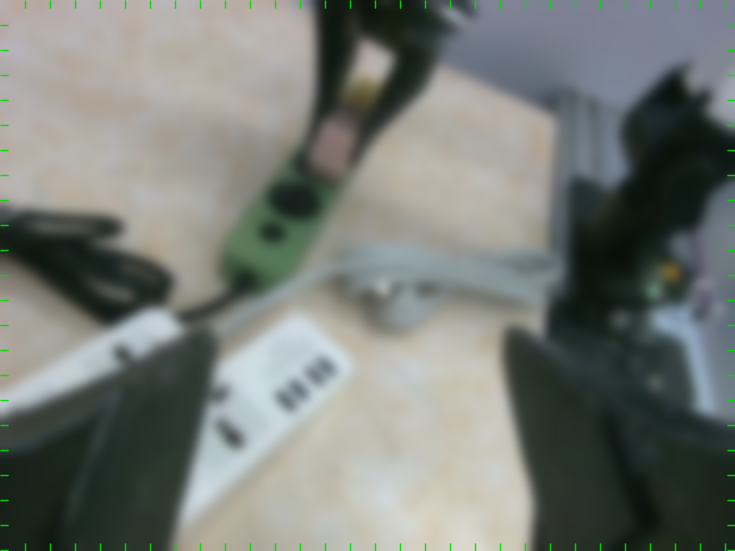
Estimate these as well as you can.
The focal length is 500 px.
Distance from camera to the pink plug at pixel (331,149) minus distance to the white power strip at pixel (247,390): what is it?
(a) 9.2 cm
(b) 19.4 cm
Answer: (a)
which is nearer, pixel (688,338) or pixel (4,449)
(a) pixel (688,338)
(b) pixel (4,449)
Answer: (b)
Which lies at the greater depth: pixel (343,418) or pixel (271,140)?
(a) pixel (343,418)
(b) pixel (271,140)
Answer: (b)
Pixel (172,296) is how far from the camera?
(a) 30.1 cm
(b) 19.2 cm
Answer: (a)
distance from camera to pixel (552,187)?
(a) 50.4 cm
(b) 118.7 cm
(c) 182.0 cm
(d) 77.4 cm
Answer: (a)
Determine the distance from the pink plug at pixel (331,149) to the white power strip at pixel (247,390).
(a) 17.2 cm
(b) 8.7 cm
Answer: (a)
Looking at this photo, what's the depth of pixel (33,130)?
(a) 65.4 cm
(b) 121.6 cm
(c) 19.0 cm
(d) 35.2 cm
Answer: (d)
